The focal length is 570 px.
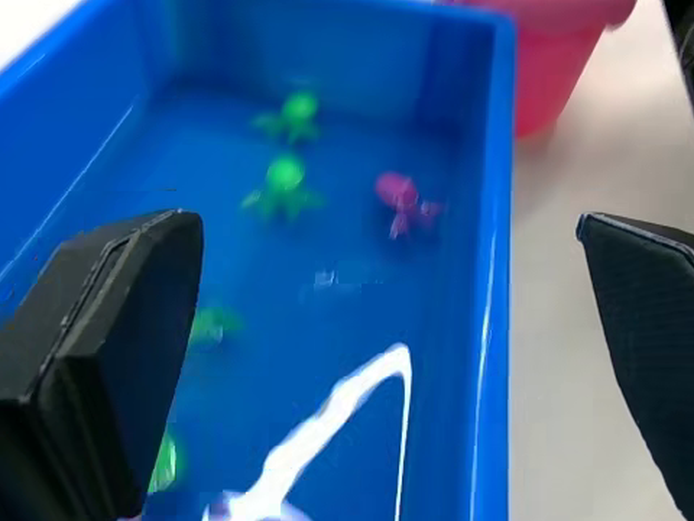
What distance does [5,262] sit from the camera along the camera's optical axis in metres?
0.23

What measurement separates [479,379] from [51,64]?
0.21 meters

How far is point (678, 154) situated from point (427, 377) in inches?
10.34

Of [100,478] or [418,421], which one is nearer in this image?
[100,478]

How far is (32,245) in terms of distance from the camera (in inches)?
9.66

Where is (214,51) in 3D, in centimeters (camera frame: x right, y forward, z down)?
(-7.3, 31.1, -11.5)

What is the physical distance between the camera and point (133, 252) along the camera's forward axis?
70 mm

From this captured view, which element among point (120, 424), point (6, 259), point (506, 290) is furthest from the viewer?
point (6, 259)

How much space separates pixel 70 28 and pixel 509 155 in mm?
189

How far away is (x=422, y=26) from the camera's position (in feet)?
0.92

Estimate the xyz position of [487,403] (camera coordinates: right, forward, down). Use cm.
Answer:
(3.7, 15.0, 3.8)

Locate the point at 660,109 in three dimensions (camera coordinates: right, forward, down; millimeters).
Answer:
(223, 395, -108)

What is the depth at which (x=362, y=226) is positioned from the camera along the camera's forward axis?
0.27 meters

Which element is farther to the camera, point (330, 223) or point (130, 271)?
point (330, 223)

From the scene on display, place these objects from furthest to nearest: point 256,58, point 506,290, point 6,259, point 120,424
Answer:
point 256,58 → point 6,259 → point 506,290 → point 120,424

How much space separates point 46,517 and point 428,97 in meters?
0.28

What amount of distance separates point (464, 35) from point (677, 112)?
0.21m

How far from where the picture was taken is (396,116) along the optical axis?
0.31 meters

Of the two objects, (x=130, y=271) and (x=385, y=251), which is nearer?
(x=130, y=271)

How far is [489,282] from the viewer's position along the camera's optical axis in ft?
0.58

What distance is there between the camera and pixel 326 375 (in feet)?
0.73

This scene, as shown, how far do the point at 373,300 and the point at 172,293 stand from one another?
0.550 ft

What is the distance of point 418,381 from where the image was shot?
0.22 m
